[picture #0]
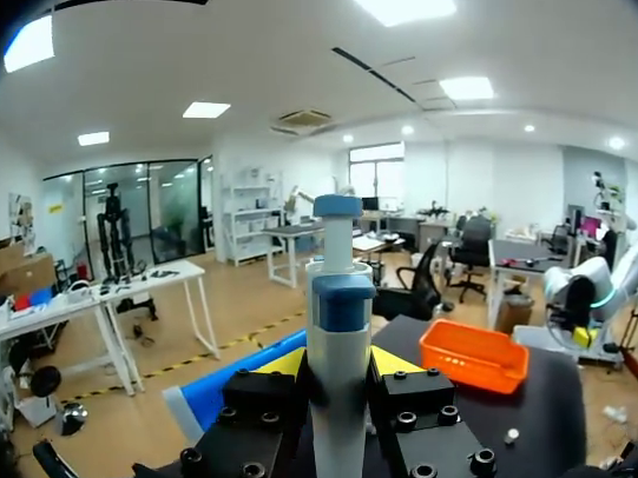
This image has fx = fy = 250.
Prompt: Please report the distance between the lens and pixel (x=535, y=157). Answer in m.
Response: 3.34

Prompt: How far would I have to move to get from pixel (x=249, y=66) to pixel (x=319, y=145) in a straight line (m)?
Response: 4.05

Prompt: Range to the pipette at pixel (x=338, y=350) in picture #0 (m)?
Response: 0.08

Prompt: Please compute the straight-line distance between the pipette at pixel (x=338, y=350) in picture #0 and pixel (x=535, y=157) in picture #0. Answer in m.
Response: 5.58

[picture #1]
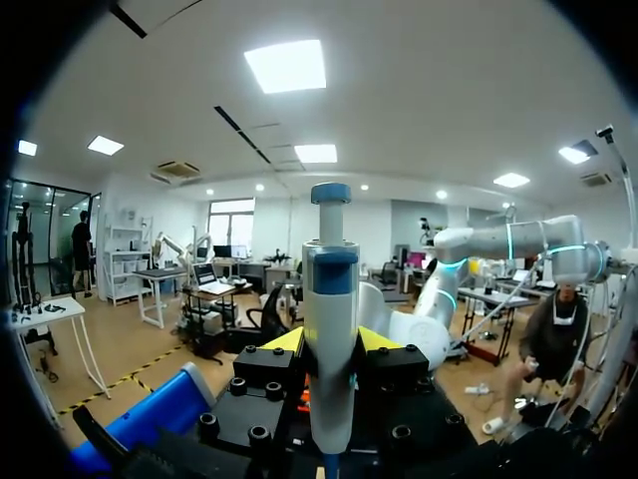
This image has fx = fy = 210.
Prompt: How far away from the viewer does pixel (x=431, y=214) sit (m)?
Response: 5.32

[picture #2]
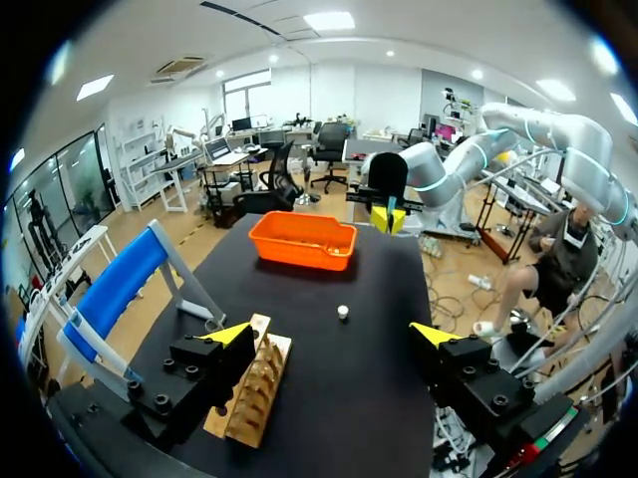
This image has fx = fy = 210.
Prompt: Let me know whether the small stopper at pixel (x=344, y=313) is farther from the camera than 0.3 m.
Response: Yes

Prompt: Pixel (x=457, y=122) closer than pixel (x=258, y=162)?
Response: Yes

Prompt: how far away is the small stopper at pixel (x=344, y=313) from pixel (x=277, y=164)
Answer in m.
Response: 1.28

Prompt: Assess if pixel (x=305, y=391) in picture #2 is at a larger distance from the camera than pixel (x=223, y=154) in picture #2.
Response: No

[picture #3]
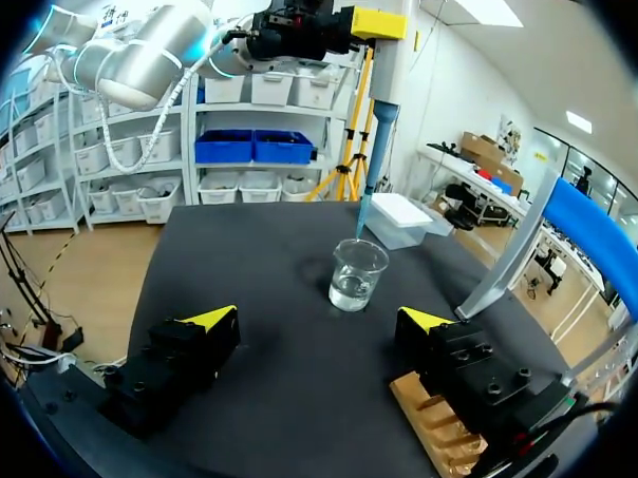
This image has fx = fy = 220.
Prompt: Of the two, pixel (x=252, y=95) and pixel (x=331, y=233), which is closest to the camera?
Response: pixel (x=331, y=233)

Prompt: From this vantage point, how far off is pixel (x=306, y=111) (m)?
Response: 1.36

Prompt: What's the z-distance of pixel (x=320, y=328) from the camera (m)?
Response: 0.27

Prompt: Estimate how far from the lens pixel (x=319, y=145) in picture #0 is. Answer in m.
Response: 6.03

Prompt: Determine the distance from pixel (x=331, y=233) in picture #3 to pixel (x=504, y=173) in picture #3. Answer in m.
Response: 3.07

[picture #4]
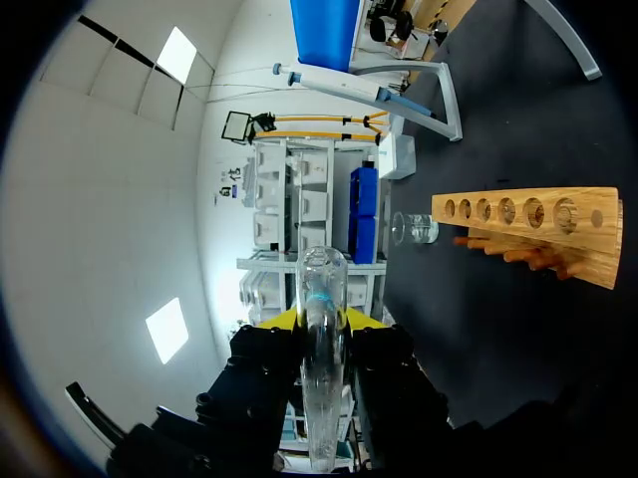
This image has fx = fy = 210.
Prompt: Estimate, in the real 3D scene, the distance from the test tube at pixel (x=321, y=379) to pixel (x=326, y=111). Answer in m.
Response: 2.57

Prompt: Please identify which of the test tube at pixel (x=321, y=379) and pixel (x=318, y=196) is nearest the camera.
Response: test tube at pixel (x=321, y=379)

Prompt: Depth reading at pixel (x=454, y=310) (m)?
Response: 0.30

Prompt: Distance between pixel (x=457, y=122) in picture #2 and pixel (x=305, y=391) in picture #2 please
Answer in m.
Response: 2.47

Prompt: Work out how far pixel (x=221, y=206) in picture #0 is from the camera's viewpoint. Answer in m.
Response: 4.59

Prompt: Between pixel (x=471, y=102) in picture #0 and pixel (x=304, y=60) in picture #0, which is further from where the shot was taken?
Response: pixel (x=471, y=102) in picture #0

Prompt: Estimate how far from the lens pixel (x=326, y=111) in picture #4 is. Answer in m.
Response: 2.18

